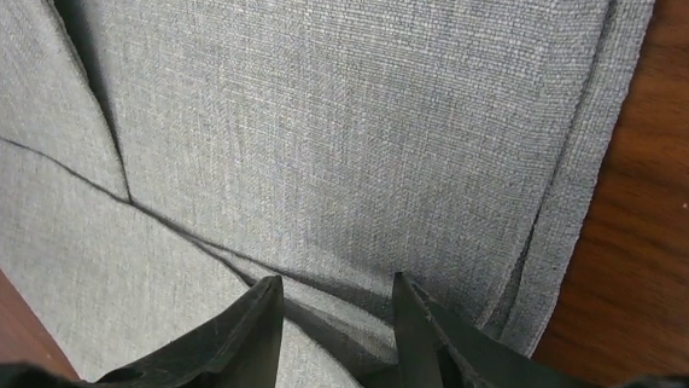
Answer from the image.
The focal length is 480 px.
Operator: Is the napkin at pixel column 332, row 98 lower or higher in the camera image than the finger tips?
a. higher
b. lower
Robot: a
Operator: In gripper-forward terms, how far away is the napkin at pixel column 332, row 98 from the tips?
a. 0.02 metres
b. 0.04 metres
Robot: b
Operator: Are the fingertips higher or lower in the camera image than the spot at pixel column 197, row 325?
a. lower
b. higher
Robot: b
